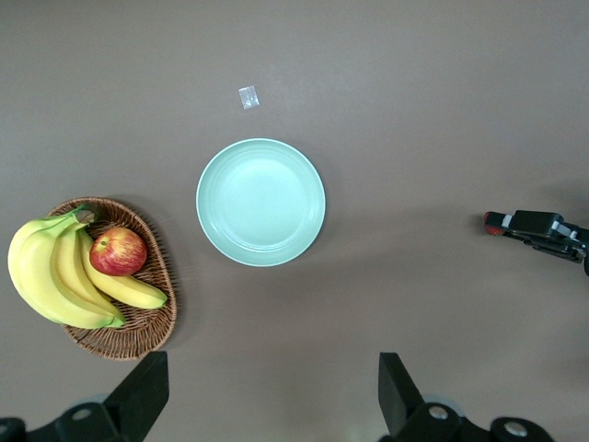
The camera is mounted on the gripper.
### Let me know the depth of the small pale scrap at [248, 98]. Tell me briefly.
21.1 in from the camera.

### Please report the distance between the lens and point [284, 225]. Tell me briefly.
Approximately 22.4 in.

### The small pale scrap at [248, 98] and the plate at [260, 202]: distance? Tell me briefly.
Just about 6.2 in.

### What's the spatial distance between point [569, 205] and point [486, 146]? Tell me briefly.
Around 6.5 in, point to point.

